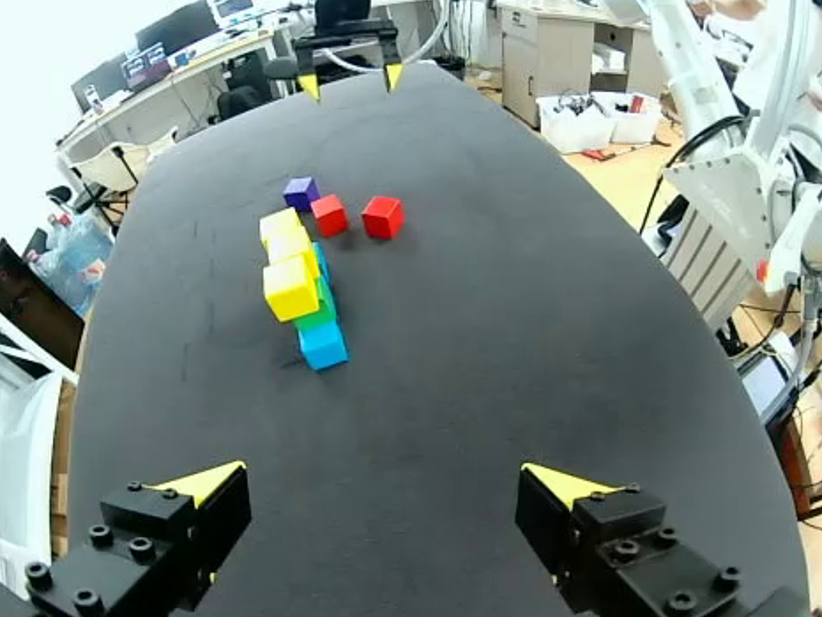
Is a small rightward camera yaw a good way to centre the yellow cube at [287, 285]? no
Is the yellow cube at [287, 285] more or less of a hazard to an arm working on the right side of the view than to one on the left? less
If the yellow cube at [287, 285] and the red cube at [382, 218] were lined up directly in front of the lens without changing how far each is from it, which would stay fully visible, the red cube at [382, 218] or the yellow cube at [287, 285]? the yellow cube
